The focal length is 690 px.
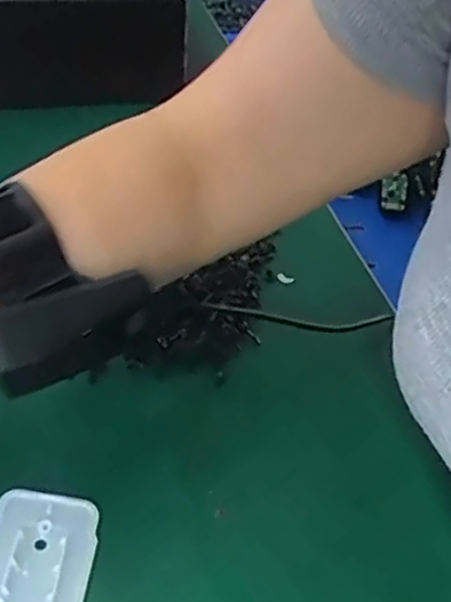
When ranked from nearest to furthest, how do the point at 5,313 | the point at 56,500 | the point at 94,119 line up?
the point at 5,313, the point at 56,500, the point at 94,119

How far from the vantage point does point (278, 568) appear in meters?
0.308

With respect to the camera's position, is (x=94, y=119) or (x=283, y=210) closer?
(x=283, y=210)

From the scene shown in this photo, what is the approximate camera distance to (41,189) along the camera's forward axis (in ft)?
0.984

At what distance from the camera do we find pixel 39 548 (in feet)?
0.973

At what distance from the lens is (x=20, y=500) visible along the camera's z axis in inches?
12.07

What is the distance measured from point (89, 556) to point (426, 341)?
0.169 meters

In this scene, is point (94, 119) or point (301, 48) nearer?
point (301, 48)

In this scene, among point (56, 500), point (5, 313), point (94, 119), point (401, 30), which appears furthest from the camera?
point (94, 119)

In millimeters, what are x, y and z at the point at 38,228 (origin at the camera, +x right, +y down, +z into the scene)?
(-77, -30, 289)

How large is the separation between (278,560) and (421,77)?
21.2 cm

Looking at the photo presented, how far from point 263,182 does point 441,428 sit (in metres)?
0.137

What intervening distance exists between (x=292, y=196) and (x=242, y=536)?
0.157 metres

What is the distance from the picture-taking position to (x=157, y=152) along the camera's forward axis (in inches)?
12.46

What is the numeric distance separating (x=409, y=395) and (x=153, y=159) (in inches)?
6.04

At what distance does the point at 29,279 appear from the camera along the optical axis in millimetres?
287

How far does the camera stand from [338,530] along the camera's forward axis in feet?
1.022

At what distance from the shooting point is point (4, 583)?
0.280m

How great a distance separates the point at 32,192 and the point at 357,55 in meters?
0.144

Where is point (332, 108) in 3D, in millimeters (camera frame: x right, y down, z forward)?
(46, -82, 298)

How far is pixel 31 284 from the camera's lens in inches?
11.24

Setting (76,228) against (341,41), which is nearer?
(341,41)

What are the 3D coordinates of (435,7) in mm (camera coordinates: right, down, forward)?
(72, -100, 239)
